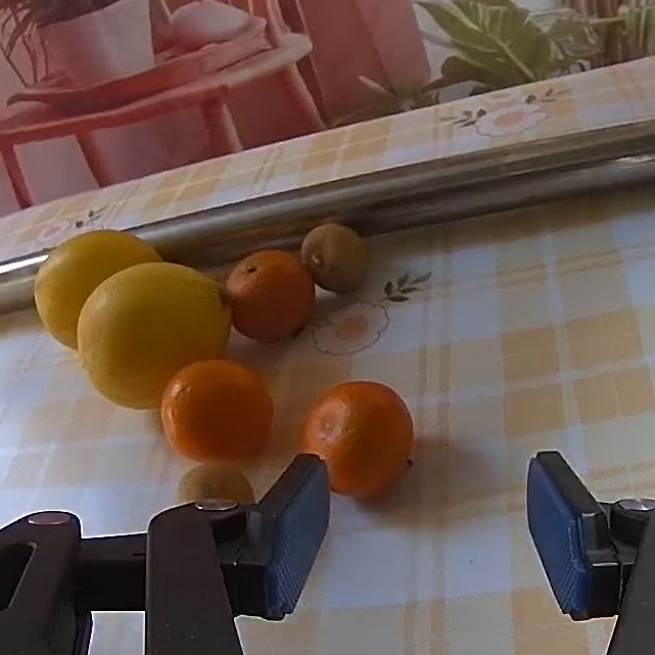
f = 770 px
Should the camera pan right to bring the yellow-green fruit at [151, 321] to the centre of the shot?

no

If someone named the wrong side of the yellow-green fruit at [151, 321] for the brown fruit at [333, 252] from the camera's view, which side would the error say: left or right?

left

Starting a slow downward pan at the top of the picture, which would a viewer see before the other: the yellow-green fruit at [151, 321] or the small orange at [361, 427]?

the yellow-green fruit

